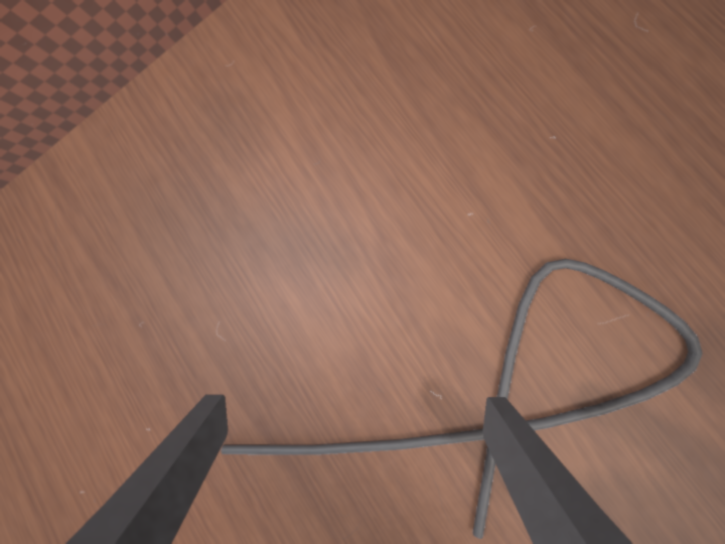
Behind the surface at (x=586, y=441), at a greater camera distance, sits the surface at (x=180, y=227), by 2.3 in.
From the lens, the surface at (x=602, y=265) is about 9.3 in away.
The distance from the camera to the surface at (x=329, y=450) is 9.8 in.
